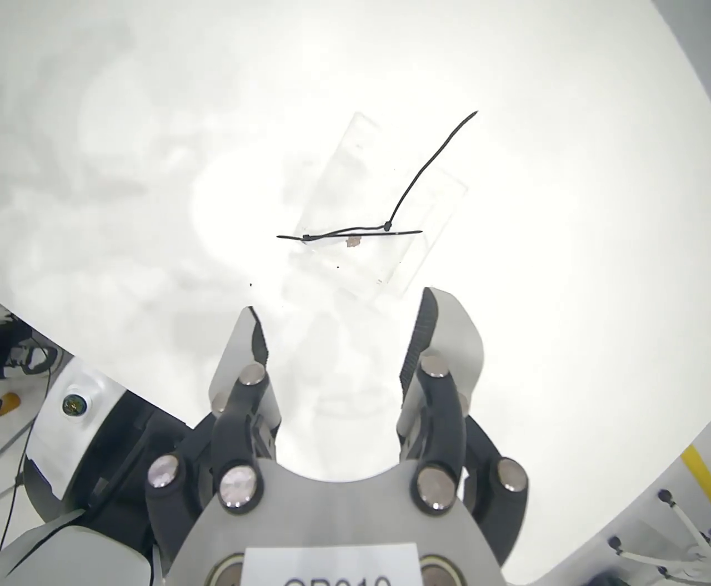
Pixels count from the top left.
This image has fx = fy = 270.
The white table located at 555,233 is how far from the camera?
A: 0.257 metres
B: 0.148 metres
A: 0.257 metres
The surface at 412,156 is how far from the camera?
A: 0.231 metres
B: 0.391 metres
A: 0.231 metres
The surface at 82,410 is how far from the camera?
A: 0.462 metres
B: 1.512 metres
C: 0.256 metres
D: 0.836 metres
A: 0.462 metres
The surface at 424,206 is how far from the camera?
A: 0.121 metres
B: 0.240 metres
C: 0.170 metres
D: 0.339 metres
B: 0.240 metres
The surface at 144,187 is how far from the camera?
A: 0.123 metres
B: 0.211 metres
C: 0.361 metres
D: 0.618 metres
B: 0.211 metres
